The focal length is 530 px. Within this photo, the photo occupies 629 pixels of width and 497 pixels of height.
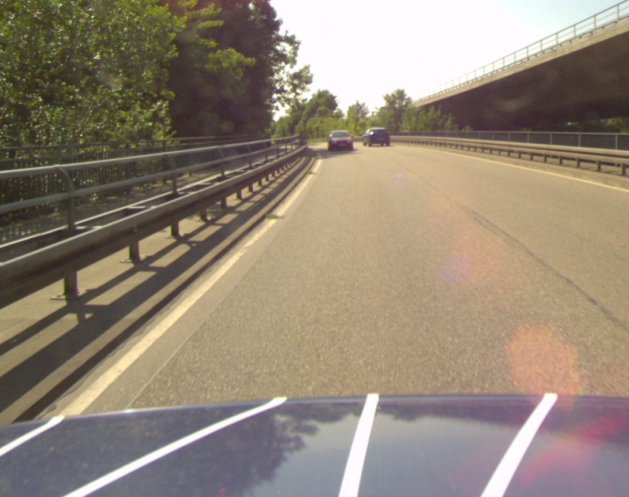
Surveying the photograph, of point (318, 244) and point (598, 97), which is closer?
point (318, 244)

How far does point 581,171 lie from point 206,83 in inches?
722

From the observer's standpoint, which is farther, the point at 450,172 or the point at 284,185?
the point at 450,172

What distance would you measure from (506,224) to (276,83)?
38.4 meters

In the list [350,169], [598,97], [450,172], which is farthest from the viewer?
[598,97]

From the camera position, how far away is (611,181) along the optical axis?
1250 cm

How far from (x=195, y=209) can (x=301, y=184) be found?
9.01 metres

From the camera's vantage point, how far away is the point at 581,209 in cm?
944

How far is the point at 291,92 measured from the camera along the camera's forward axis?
4465 centimetres

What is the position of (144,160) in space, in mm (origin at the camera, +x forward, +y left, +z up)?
(13376, 4114, 2227)

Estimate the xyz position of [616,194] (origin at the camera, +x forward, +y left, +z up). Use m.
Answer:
(10.91, -6.66, 1.13)

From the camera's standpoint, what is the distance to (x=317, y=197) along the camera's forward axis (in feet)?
42.7

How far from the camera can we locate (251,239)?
341 inches

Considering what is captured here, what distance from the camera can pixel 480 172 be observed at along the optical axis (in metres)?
17.5

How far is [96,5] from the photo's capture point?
1250 centimetres

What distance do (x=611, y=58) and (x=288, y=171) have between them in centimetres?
2510

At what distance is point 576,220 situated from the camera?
849 cm

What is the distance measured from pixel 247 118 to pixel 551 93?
26.0m

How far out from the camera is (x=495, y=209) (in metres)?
10.0

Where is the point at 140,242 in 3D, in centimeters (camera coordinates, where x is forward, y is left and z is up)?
(599, 182, 11)

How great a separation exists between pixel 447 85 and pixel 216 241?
5507cm

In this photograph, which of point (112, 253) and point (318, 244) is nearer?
point (112, 253)

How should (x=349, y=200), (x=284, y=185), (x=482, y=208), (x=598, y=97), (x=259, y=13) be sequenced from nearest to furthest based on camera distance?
(x=482, y=208) → (x=349, y=200) → (x=284, y=185) → (x=598, y=97) → (x=259, y=13)
